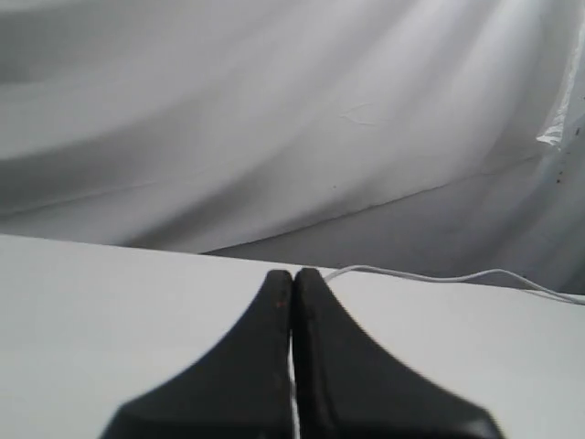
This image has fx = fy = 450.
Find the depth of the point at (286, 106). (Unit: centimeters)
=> 90.4cm
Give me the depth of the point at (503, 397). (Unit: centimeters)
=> 51.6cm
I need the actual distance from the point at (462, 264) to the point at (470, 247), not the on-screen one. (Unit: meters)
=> 0.048m
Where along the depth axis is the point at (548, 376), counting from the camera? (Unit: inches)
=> 22.1in
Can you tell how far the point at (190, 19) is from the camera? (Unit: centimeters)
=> 82.7cm
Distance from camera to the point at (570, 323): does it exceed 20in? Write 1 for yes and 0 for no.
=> 1
